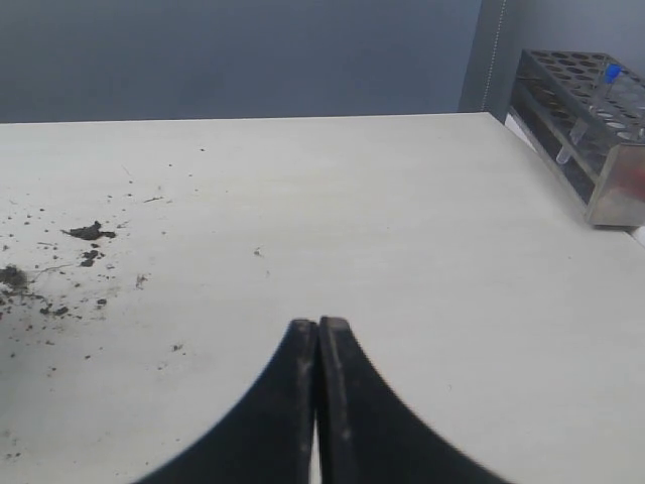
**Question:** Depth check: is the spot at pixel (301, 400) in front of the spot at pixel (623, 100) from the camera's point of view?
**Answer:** yes

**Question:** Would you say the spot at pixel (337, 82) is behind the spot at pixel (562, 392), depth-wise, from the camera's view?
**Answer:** yes

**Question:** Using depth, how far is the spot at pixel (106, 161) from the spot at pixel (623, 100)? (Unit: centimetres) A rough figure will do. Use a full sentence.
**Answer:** The 3D distance between the spot at pixel (106, 161) and the spot at pixel (623, 100) comes to 56 centimetres.

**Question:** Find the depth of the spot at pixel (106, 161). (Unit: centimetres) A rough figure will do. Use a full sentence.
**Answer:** In this image, the depth of the spot at pixel (106, 161) is roughly 56 centimetres.

